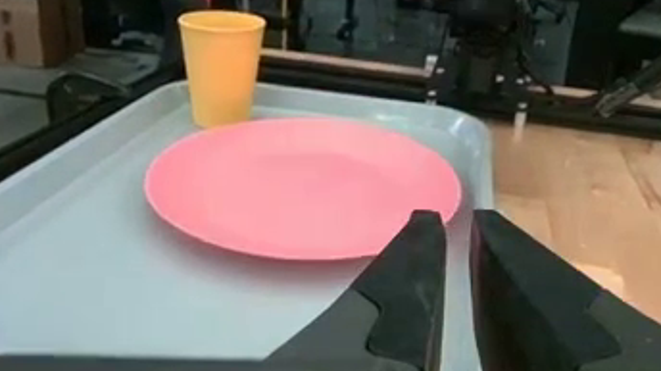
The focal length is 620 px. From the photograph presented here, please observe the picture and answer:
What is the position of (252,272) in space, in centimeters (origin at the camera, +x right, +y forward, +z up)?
(-5.0, 42.2, -5.6)

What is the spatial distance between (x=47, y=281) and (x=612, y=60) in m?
0.98

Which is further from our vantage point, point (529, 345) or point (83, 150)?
point (83, 150)

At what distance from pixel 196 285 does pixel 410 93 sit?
0.41m

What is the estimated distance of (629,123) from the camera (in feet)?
2.29

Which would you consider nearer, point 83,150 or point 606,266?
point 606,266

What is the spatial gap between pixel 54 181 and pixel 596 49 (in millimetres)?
928

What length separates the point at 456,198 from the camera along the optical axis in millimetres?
480

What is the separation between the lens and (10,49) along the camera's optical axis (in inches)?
128.37

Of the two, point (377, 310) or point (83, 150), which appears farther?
point (83, 150)

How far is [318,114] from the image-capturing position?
67.4cm

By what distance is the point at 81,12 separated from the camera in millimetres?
3325

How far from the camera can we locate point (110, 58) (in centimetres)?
338.1

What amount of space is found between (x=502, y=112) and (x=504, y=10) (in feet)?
0.45

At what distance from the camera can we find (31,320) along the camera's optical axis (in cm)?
37.0

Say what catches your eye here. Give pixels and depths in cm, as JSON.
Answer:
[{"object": "cup", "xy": [220, 68], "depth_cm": 58.8}, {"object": "plate", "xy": [300, 187], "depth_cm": 52.2}]

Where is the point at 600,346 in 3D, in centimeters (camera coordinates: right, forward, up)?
(2.7, 6.1, -1.6)

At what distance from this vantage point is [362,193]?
20.20 inches
